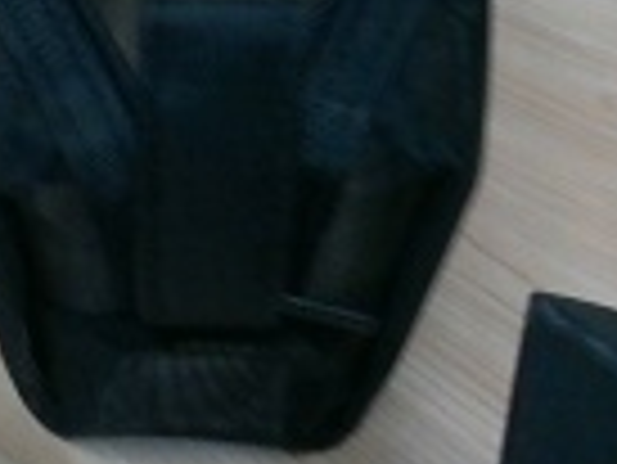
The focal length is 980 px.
Question: What's the camera depth reading for the pouch seen at (204, 114)? In centimeters, please. Just the number.
Answer: 12.3

Question: Find the depth of pixel (11, 87). In centimeters, please. Just the number.
Answer: 13.0

Question: Tell me the distance from the camera to pixel (281, 326). In centimeters, please. Just the number.
Answer: 14.1

Question: Report the depth difference of pixel (569, 74) with respect to pixel (51, 209). In centimeters, please. Just the number.
Answer: 12.5

